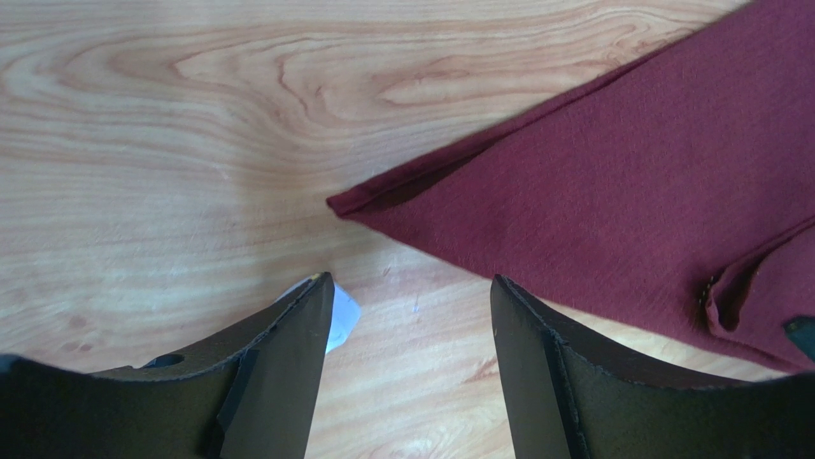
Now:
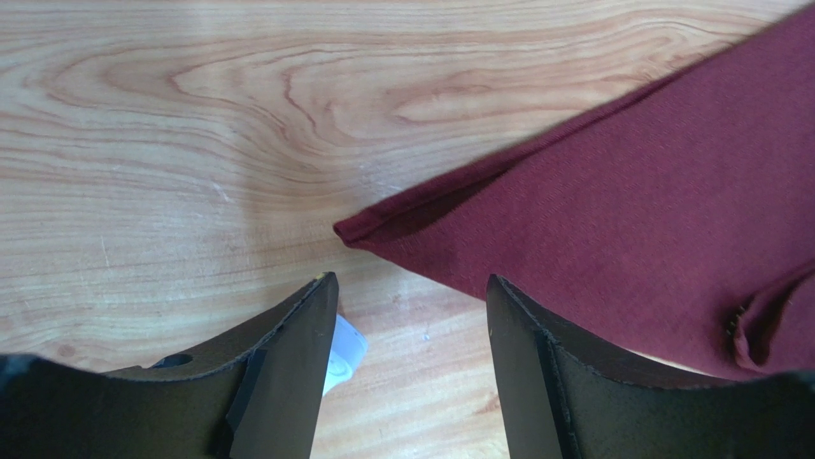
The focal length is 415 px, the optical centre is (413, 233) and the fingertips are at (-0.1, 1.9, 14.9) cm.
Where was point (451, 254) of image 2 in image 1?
[436, 225]
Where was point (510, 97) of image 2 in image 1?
[488, 81]
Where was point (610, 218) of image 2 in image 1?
[585, 194]
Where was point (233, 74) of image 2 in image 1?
[230, 61]
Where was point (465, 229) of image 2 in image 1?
[448, 203]
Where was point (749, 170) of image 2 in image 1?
[715, 149]
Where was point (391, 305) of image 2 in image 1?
[382, 277]
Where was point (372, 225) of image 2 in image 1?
[362, 200]
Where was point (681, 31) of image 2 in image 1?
[646, 19]
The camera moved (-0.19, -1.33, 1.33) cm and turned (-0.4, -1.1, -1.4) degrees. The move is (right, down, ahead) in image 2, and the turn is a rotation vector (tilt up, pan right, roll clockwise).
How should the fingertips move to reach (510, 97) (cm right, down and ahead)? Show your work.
In image 1: (488, 81)
Lens distortion: small
With the camera's turn undone = (488, 81) rotated by (0.4, 1.1, 1.4) degrees = (500, 79)
Shift in y = 79 - 97 = -18 px
Pixels from centre = 79 - 233 = -154 px
Depth = (focal length × move down - pixels from centre × move ahead) / shift = (415 × (-1.33) - (-154) × 1.33) / (-18) = (-551.95 - (-204.82)) / (-18) = -347.13 / (-18) = 19.3 cm
Right of the camera = (x - centre x) × depth / focal length = (510 - 413) × 19.3 / 415 = 4.5 cm
Down from the camera = (y - centre y) × depth / focal length = (97 - 233) × 19.3 / 415 = -6.3 cm
Offset = (right, down, depth) - fingertips = (4.5, -6.3, 19.3) - (-0.1, 1.9, 14.9) = (4.6, -8.2, 4.4) cm
Would the fingertips close on that exact spot? no
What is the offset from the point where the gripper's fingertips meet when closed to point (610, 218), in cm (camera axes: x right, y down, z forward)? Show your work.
In image 1: (585, 194)
Lens distortion: small
With the camera's turn undone = (585, 194) rotated by (0.4, 1.1, 1.4) degrees = (595, 195)
Shift in y = 195 - 218 = -23 px
Pixels from centre = 195 - 233 = -38 px
Depth = (focal length × move down - pixels from centre × move ahead) / shift = (415 × (-1.33) - (-38) × 1.33) / (-23) = (-551.95 - (-50.54)) / (-23) = -501.41 / (-23) = 21.8 cm
Right of the camera = (x - centre x) × depth / focal length = (610 - 413) × 21.8 / 415 = 10.3 cm
Down from the camera = (y - centre y) × depth / focal length = (218 - 233) × 21.8 / 415 = -0.8 cm
Offset = (right, down, depth) - fingertips = (10.3, -0.8, 21.8) - (-0.1, 1.9, 14.9) = (10.4, -2.7, 6.9) cm
Would the fingertips close on that exact spot? no
